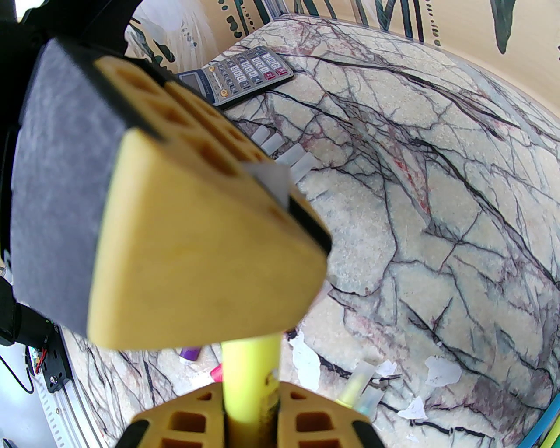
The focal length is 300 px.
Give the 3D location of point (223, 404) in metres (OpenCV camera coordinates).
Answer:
(-0.008, 0.048, 0.069)

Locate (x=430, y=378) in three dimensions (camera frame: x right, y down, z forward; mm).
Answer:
(138, 117, 169)

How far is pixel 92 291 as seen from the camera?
3.7cm

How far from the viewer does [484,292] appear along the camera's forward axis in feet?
0.583

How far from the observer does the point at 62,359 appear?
30.9cm

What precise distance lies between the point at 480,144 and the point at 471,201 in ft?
0.256

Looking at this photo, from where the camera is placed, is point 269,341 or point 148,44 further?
point 148,44

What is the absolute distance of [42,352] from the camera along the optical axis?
12.74 inches

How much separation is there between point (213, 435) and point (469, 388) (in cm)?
21.5

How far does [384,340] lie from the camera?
0.657 feet

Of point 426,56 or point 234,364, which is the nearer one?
point 234,364

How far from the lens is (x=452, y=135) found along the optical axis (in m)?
0.249

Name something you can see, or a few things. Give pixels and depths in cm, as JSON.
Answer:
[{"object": "calculator", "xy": [245, 75], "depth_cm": 40.3}]

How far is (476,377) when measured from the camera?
150 millimetres

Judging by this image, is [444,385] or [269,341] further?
[444,385]

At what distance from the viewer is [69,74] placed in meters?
0.033

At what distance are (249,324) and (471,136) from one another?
32.6 centimetres

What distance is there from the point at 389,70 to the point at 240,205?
15.83 inches
